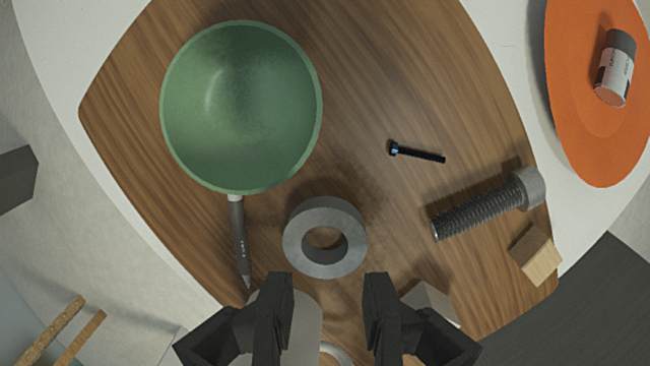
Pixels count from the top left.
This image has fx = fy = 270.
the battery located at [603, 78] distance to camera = 12 cm.
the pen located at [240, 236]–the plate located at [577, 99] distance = 29 cm.
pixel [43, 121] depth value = 83 cm.
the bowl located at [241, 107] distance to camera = 16 cm.
